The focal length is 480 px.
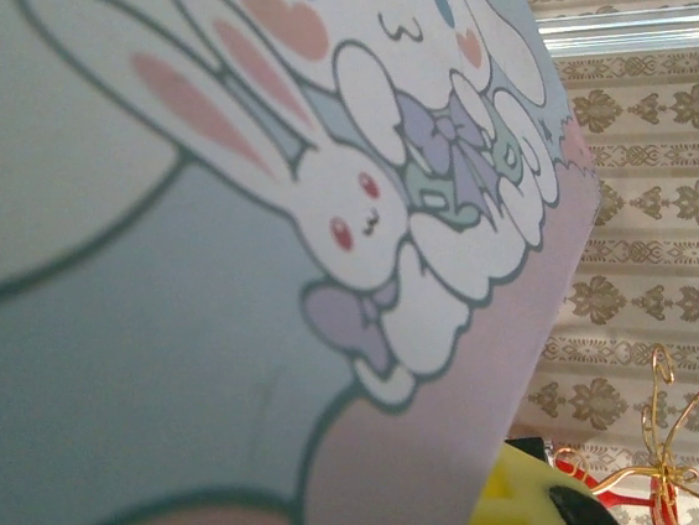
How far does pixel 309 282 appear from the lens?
58 millimetres

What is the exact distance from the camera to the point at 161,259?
0.05 m

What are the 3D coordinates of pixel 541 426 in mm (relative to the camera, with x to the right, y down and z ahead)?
(258, 220, 644)

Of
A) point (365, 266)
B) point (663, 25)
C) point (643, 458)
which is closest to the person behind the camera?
point (365, 266)

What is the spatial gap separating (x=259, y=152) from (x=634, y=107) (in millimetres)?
791

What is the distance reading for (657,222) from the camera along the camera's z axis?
0.65m

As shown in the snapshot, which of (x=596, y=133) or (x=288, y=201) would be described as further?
(x=596, y=133)

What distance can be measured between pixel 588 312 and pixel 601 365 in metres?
0.07

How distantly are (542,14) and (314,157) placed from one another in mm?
794

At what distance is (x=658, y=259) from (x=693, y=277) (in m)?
0.05

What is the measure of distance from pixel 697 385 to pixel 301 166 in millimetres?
729

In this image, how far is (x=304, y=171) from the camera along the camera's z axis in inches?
2.41

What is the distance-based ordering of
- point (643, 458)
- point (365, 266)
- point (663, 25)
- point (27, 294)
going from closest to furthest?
point (27, 294), point (365, 266), point (643, 458), point (663, 25)

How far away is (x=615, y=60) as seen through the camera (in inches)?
27.97

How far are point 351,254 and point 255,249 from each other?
0.01 meters

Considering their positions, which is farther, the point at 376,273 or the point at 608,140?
the point at 608,140

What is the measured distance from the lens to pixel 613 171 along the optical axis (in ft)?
2.23

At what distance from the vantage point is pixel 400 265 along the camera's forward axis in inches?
2.66

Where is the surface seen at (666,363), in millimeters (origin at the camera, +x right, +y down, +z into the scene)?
(410, 130, 614)

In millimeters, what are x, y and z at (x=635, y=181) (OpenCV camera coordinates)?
(403, -114, 669)

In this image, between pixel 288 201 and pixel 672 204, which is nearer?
pixel 288 201

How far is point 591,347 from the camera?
0.65 m

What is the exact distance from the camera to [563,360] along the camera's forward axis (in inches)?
25.67
